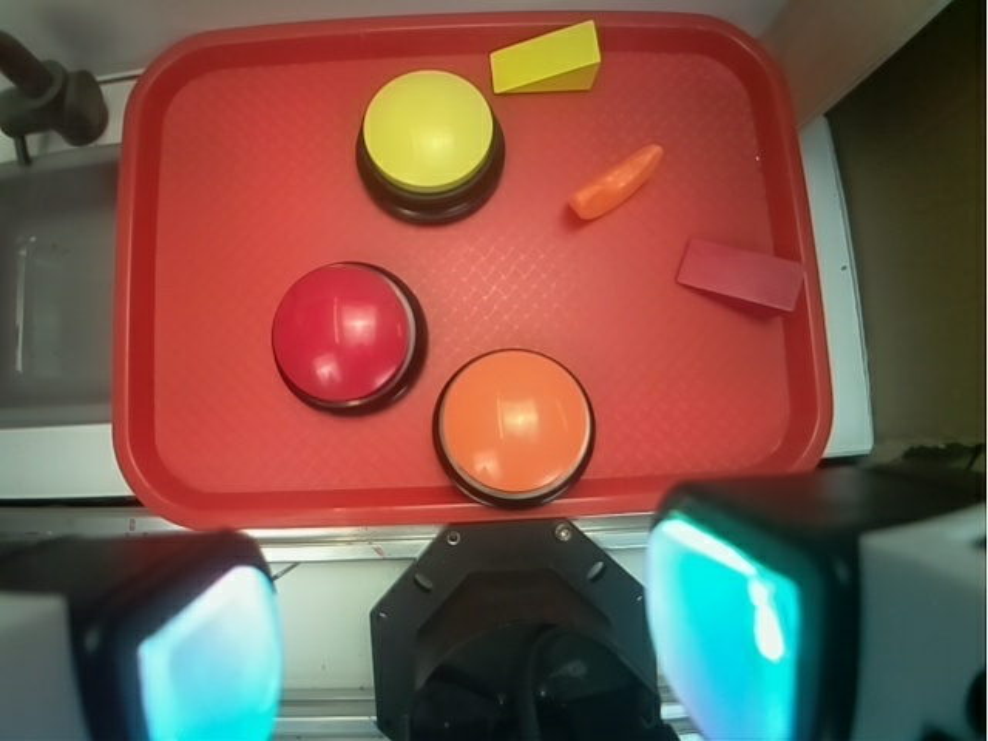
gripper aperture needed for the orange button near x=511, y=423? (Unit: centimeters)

7.9 cm.

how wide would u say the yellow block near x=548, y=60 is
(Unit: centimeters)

3.3 cm.

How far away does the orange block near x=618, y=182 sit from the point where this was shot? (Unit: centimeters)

28.6 cm.

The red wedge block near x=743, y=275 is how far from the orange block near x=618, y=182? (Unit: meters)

0.089 m.

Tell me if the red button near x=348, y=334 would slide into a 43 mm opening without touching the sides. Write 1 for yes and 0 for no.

0

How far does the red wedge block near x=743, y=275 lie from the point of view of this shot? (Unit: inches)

11.3 in.

